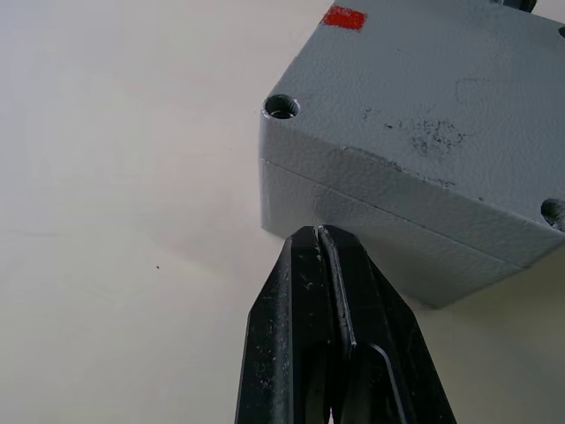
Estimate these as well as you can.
The depth at the spot at column 383, row 182 is 8 centimetres.
Out of the spot at column 270, row 304 and the spot at column 217, row 219, closest to the camera is the spot at column 270, row 304.
The vector from the spot at column 270, row 304 to the lid near column 423, row 116 has a length of 5 centimetres.
The spot at column 371, row 168 has a depth from the camera of 7 centimetres.
The lid near column 423, row 116 appears at a camera distance of 8 centimetres.
From the lens, the spot at column 345, row 57 is about 9 centimetres away.
The spot at column 359, row 56 lies at roughly 9 centimetres from the camera.
